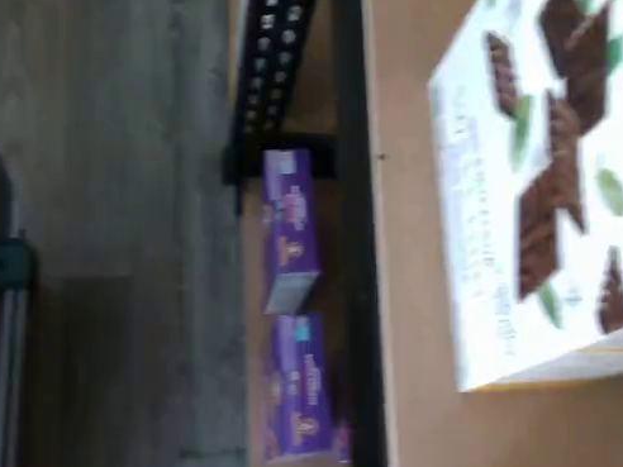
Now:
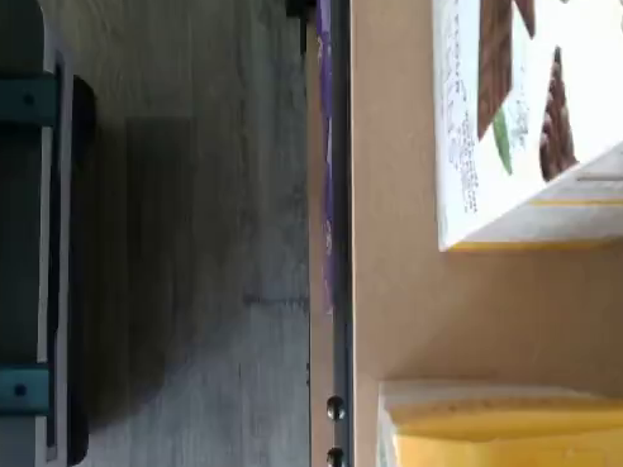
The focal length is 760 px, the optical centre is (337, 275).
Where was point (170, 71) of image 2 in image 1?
[108, 233]
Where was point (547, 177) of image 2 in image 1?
[606, 332]
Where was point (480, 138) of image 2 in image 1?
[520, 302]
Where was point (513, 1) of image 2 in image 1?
[558, 209]
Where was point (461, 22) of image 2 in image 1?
[492, 215]
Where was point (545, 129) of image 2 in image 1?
[604, 299]
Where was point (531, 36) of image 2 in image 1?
[582, 234]
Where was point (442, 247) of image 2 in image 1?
[464, 388]
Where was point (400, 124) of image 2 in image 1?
[422, 289]
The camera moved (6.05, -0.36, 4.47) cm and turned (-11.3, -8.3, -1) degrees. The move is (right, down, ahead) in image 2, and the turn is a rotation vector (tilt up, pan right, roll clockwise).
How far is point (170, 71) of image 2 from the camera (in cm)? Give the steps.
Match in image 1: (108, 233)
Lens distortion: small
Corrected for the turn = (108, 233) rotated by (11.3, 8.3, 1) degrees = (221, 80)
Disparity in x = 221 − 170 = 51 px
Pixels from centre = 221 − 337 = -116 px
Depth = (focal length × move right − pixels from centre × move ahead) ÷ disparity = (760 × 6.05 − (-116) × 4.47) ÷ 51 = (4598 − (-518.52)) ÷ 51 = 5116.52 ÷ 51 = 100.3 cm
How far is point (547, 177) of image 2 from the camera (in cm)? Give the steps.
Match in image 1: (606, 332)
Lens distortion: small
Corrected for the turn = (606, 332) rotated by (11.3, 8.3, 1) degrees = (740, 186)
Disparity in x = 740 − 547 = 193 px
Pixels from centre = 740 − 337 = 403 px
Depth = (focal length × move right − pixels from centre × move ahead) ÷ disparity = (760 × 6.05 − 403 × 4.47) ÷ 193 = (4598 − 1801.41) ÷ 193 = 2796.59 ÷ 193 = 14.5 cm
